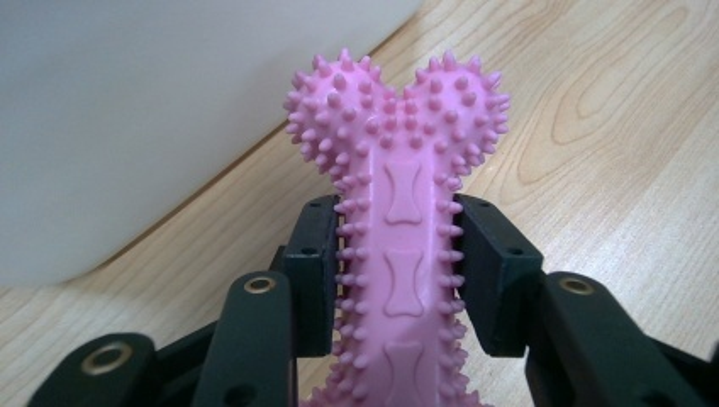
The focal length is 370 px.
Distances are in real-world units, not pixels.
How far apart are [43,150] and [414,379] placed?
0.362 ft

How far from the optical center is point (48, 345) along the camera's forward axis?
15.1 centimetres

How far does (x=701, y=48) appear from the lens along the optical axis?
0.205 meters

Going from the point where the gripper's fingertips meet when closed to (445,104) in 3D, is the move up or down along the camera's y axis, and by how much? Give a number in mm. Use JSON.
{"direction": "up", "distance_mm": 28}

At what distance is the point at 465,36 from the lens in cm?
20.5

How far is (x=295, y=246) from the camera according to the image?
0.075 metres

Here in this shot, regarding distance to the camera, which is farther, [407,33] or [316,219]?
[407,33]

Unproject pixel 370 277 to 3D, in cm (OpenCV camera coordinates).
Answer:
(0.2, 1.4, 7.3)

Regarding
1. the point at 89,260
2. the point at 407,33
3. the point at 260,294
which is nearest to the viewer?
the point at 260,294

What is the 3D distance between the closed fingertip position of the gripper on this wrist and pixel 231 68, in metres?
0.077

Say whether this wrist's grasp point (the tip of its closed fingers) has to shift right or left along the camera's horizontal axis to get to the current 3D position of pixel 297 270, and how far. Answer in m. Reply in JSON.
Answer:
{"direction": "left", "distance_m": 0.022}

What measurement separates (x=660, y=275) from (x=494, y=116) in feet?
0.485

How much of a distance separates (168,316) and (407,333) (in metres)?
0.129

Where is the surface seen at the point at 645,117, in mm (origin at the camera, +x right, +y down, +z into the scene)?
(149, -45, 191)

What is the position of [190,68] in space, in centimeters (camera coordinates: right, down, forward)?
(-5.2, -4.2, 11.3)

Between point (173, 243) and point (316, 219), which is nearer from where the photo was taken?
point (316, 219)

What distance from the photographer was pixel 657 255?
0.554 feet

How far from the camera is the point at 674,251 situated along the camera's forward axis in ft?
0.556

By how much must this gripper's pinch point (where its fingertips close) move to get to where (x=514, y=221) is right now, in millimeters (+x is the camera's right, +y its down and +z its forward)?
(63, 1, 58)

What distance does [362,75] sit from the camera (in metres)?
0.079

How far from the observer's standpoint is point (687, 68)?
0.201m

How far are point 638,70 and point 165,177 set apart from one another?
243 millimetres

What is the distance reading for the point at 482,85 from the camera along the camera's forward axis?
0.078m

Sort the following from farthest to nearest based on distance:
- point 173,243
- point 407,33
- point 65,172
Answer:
point 407,33 → point 173,243 → point 65,172

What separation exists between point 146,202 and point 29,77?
0.069m

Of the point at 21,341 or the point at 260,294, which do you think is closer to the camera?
the point at 260,294
